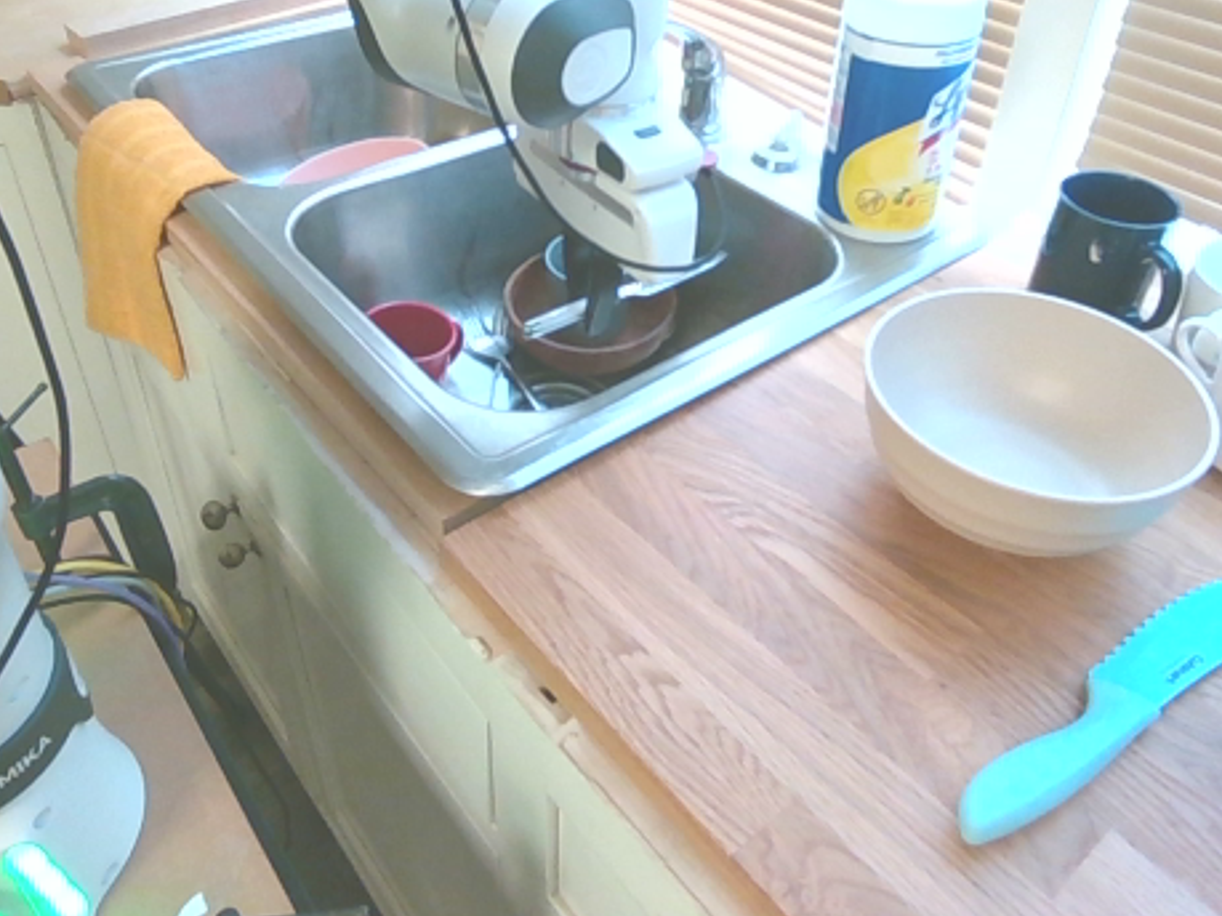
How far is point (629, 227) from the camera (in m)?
0.758
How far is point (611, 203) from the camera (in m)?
0.774
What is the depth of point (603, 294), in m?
0.857
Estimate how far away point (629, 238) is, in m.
0.762
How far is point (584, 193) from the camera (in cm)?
79.9
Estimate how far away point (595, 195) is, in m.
0.790
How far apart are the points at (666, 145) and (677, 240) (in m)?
0.069
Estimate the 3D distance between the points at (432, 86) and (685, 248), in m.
0.215
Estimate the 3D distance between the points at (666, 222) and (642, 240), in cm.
2.1
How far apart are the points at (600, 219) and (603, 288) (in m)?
0.080
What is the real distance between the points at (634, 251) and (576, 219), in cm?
7.8
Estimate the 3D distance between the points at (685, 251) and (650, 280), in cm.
3.3
